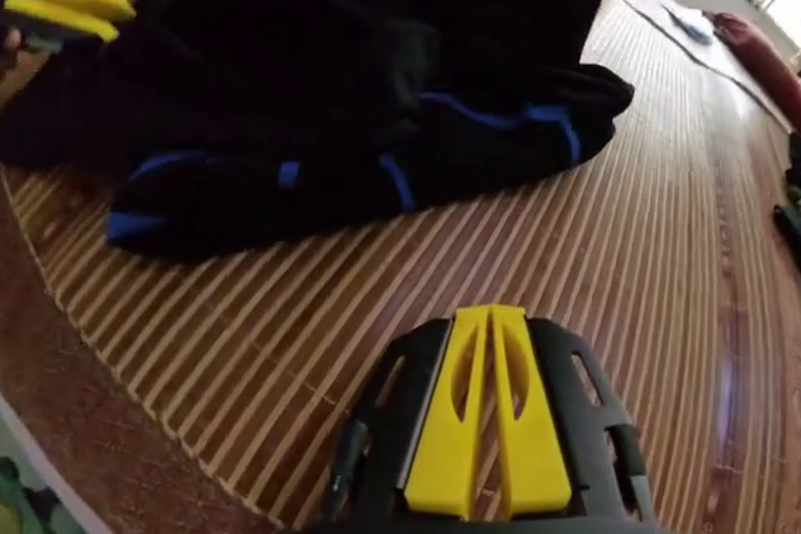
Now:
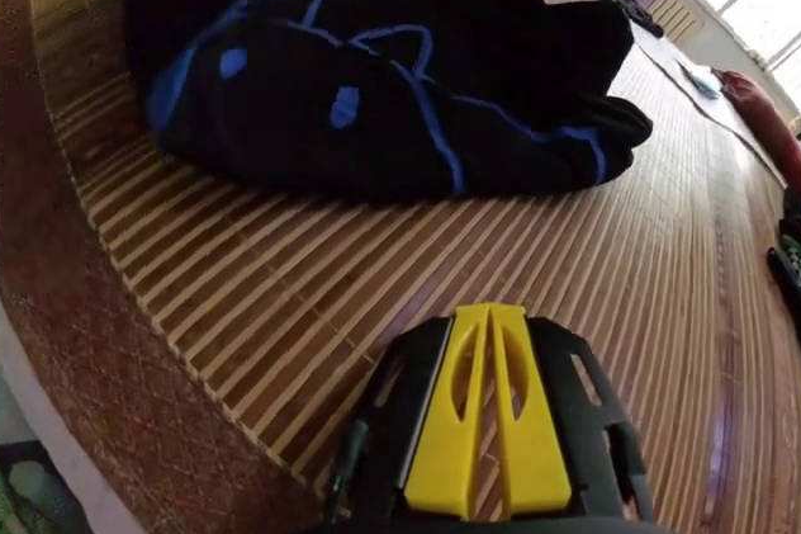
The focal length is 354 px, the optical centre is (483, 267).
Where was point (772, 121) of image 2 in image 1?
[771, 62]
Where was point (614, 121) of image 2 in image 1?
[586, 93]
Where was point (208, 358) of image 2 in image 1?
[188, 416]
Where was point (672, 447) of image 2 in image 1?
[672, 438]
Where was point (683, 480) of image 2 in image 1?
[683, 475]
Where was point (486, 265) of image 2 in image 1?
[451, 279]
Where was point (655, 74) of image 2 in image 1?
[642, 24]
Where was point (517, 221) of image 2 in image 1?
[485, 222]
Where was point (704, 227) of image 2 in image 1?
[703, 190]
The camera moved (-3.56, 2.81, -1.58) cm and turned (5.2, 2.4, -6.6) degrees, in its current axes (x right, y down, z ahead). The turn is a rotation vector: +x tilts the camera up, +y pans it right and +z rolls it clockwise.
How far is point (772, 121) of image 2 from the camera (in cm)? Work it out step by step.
In image 1: (771, 62)
Lens distortion: too large to triangulate
Depth ≈ 125.2 cm
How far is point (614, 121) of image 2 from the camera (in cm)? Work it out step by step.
In image 1: (586, 93)
Lens distortion: too large to triangulate
Depth ≈ 34.8 cm
